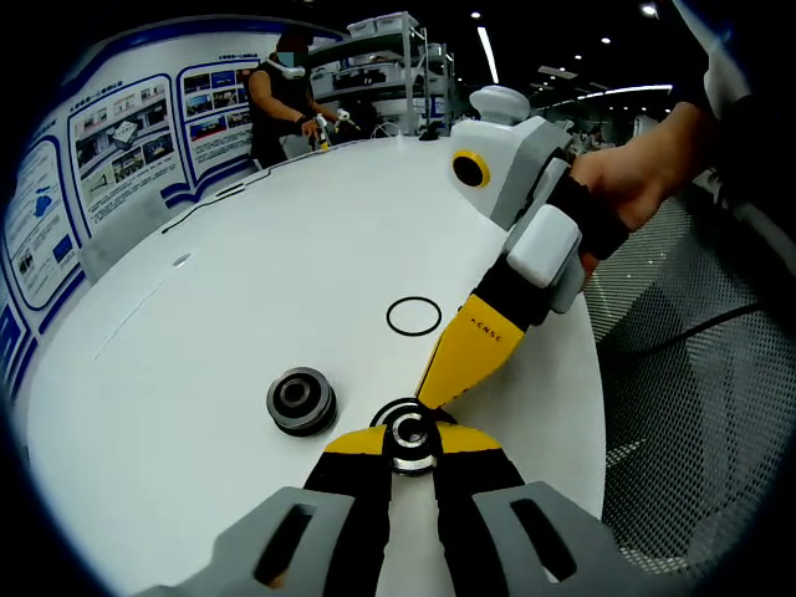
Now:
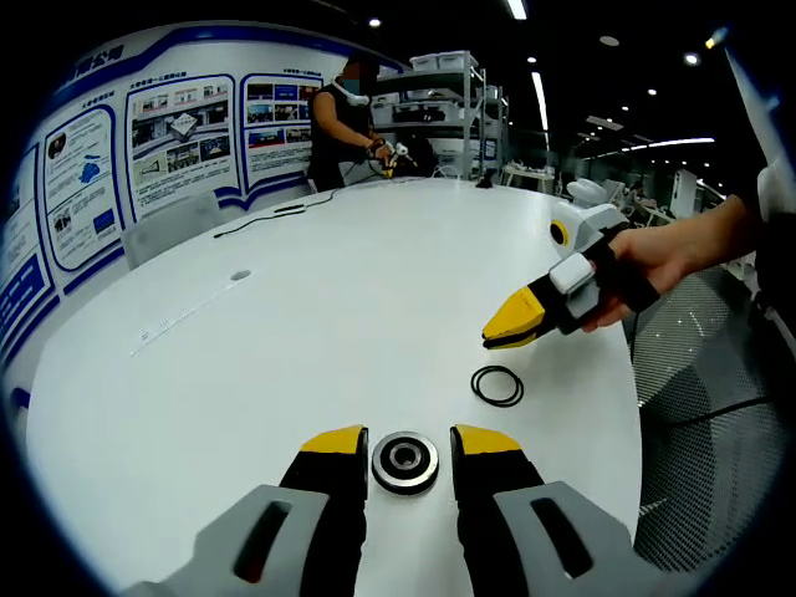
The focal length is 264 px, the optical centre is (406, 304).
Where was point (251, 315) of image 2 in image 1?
[188, 291]
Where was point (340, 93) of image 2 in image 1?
[274, 69]
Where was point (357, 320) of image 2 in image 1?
[277, 274]
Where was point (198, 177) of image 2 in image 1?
[145, 180]
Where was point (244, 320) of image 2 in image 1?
[181, 298]
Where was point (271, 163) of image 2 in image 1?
[216, 151]
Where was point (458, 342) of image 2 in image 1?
[372, 278]
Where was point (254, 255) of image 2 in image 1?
[195, 239]
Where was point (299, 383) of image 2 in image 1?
[220, 342]
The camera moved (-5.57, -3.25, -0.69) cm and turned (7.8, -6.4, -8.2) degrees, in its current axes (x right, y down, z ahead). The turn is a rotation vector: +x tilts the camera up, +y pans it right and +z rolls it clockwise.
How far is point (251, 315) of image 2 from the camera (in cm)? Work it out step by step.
Match in image 1: (188, 291)
Lens distortion: too large to triangulate
Depth by eye ≈ 30.7 cm
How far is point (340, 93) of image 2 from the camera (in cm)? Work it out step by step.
Match in image 1: (274, 69)
Lens distortion: too large to triangulate
Depth by eye ≈ 107.3 cm
